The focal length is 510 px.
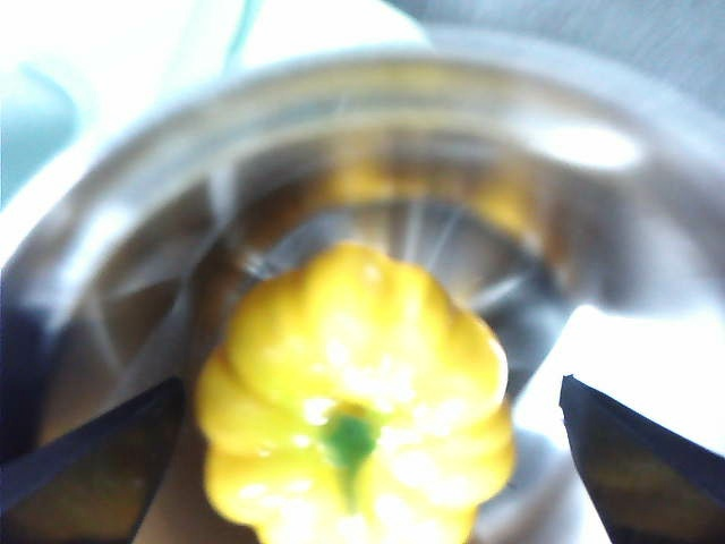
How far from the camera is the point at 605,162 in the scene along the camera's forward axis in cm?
19.4

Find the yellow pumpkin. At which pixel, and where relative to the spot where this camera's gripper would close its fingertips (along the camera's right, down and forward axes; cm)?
(357, 443), offset (-0.4, 0.9, -1.0)

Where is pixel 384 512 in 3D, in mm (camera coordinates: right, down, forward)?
(3, 54, 115)

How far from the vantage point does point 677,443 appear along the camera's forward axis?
87 mm

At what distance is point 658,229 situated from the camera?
0.195 metres

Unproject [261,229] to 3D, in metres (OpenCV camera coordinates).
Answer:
(-0.039, -0.014, 0.179)

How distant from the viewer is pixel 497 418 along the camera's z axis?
0.116 metres

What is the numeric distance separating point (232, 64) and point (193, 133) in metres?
0.026

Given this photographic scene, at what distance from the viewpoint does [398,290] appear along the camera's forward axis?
4.49 inches

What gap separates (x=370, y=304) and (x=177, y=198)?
8.9 centimetres

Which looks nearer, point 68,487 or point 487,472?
point 68,487

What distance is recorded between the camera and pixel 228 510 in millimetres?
116

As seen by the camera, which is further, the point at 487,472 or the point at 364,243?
the point at 364,243

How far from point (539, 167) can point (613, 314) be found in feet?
0.205

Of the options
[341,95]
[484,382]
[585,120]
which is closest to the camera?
[484,382]

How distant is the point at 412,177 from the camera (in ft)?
0.616

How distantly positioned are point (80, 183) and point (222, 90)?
0.159ft

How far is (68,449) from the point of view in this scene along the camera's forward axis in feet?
0.289
